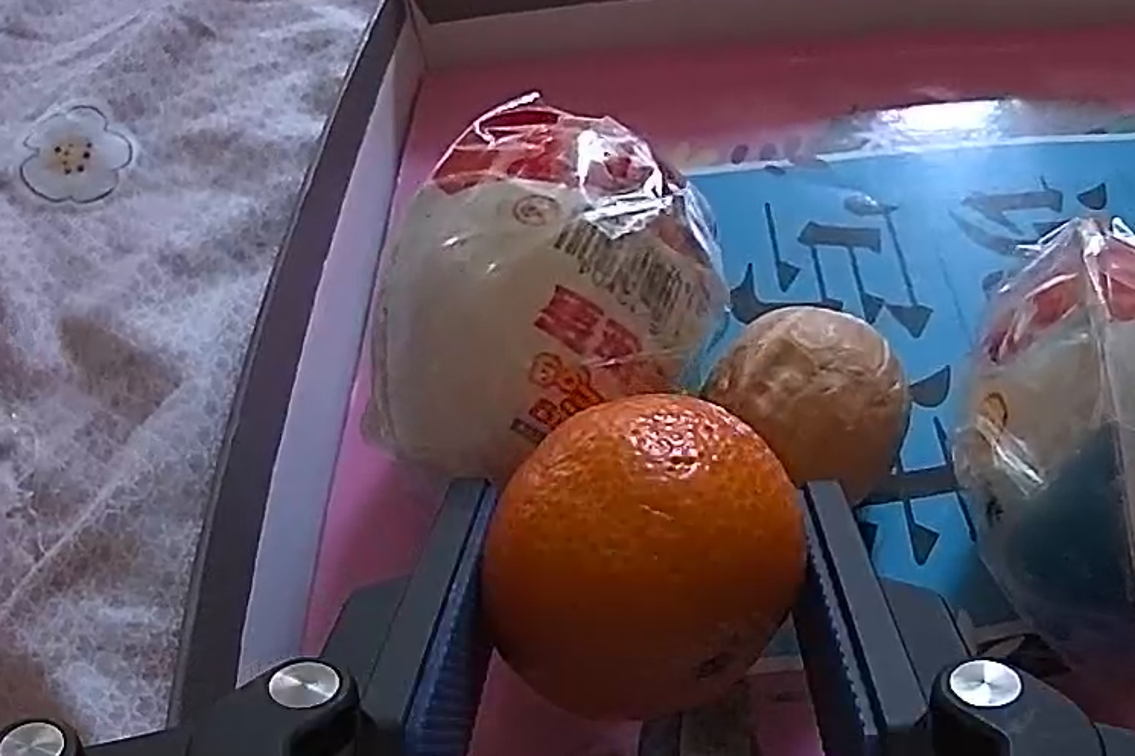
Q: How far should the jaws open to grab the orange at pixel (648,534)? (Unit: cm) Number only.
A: 3.4
